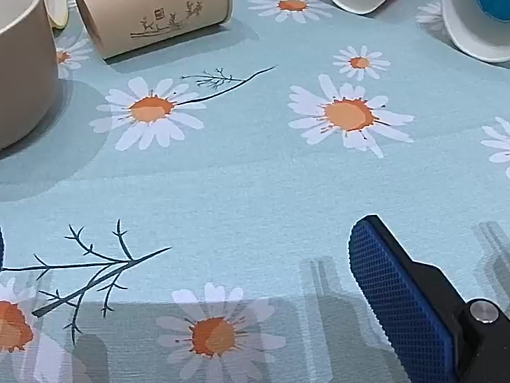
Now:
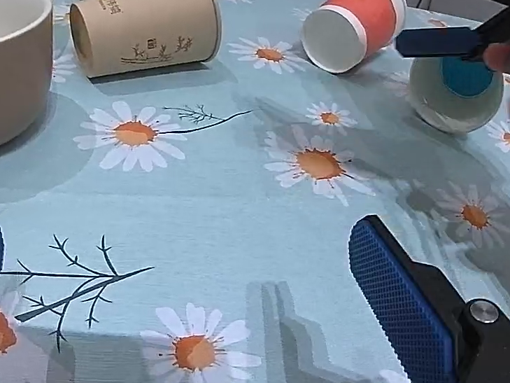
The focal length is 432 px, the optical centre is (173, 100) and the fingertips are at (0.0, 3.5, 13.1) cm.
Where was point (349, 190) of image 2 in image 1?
[383, 140]
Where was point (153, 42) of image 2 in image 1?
[161, 12]
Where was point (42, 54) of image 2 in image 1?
[41, 44]
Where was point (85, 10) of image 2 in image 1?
out of view
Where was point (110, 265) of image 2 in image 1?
[125, 250]
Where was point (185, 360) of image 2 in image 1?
[202, 346]
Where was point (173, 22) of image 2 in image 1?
out of view
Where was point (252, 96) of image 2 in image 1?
[275, 51]
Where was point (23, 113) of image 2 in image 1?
[34, 105]
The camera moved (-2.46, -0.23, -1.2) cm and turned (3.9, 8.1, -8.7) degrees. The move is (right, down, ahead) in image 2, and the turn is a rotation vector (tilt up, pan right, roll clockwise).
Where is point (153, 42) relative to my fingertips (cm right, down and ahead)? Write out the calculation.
In image 1: (161, 12)
Lens distortion: small
With the camera's turn undone = (161, 12) rotated by (-3.9, -8.1, 8.7) degrees = (111, 36)
Disparity in x = 111 − 153 = -42 px
Pixels from centre = 111 − 173 = -62 px
Depth = (focal length × move right − pixels from centre × move ahead) ÷ disparity = (432 × (-2.46) − (-62) × (-1.2)) ÷ (-42) = (-1062.72 − 74.4) ÷ (-42) = -1137.12 ÷ (-42) = 27.1 cm
Right of the camera = (x − centre x) × depth ÷ focal length = (153 − 173) × 27.1 ÷ 432 = -1.3 cm
Down from the camera = (y − centre y) × depth ÷ focal length = (42 − 100) × 27.1 ÷ 432 = -3.6 cm
From the fingertips = (right, down, depth) − fingertips = (-1.3, -3.6, 27.1) − (0.0, 3.5, 13.1) = (-1.3, -7.1, 14.0) cm
Is that point where the fingertips would close? no
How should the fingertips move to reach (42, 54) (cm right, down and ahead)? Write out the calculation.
In image 1: (41, 44)
Lens distortion: small
With the camera's turn undone = (41, 44) rotated by (-3.9, -8.1, 8.7) degrees = (-19, 46)
Disparity in x = -19 − 42 = -61 px
Pixels from centre = -19 − 173 = -192 px
Depth = (focal length × move right − pixels from centre × move ahead) ÷ disparity = (432 × (-2.46) − (-192) × (-1.2)) ÷ (-61) = (-1062.72 − 230.4) ÷ (-61) = -1293.12 ÷ (-61) = 21.2 cm
Right of the camera ≈ -6.6 cm
Down from the camera ≈ -2.3 cm
From the fingertips = (right, down, depth) − fingertips = (-6.6, -2.3, 21.2) − (0.0, 3.5, 13.1) = (-6.6, -5.8, 8.1) cm
Is that point where the fingertips would close? no
